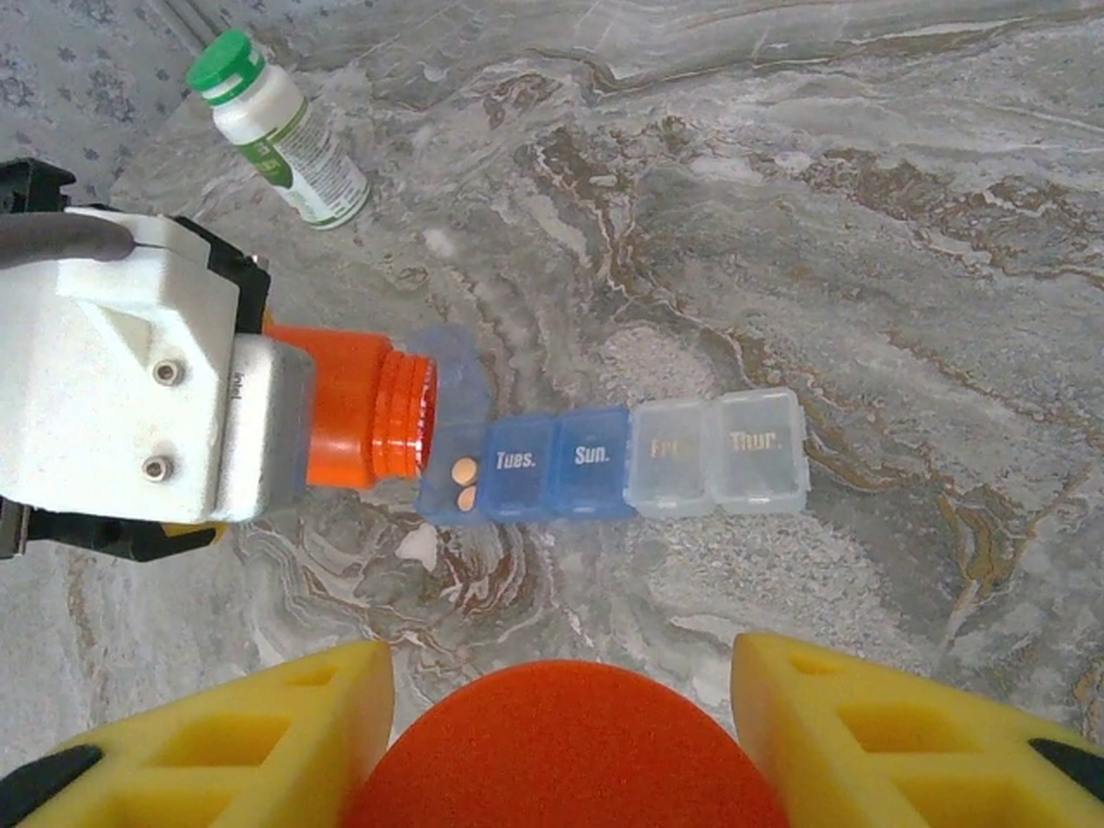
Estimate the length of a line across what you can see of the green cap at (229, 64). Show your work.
Actual span ≈ 3.7 cm
Opposite edges: (201, 93), (251, 43)
Apparent span = √((251 - 201)² + (93 - 43)²) = 71 px
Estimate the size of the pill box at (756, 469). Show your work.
Actual span ≈ 4.3 cm
Opposite edges: (753, 393), (759, 513)
Apparent span = √((759 - 753)² + (513 - 393)²) = 120 px
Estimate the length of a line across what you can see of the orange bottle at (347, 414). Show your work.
Actual span ≈ 5.1 cm
Opposite edges: (342, 487), (353, 332)
Apparent span = √((353 - 342)² + (487 - 332)²) = 155 px
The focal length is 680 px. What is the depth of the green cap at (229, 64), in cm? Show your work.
Distance from the camera = focal length · actual span / apparent span = 680 · 3.7 / 71 = 35.4 cm
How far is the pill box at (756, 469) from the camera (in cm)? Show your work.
Distance from the camera = focal length · actual span / apparent span = 680 · 4.3 / 120 = 24.4 cm
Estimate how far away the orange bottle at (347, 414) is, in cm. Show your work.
Distance from the camera = focal length · actual span / apparent span = 680 · 5.1 / 155 = 22.4 cm
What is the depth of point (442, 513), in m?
0.27
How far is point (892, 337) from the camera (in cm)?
24.1
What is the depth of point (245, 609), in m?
0.30
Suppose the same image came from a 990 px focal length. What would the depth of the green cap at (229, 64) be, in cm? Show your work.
Distance from the camera = focal length · actual span / apparent span = 990 · 3.7 / 71 = 51.6 cm
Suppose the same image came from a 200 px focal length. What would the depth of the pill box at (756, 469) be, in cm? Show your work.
Distance from the camera = focal length · actual span / apparent span = 200 · 4.3 / 120 = 7.2 cm
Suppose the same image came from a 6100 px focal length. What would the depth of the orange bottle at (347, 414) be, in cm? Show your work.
Distance from the camera = focal length · actual span / apparent span = 6100 · 5.1 / 155 = 200.7 cm
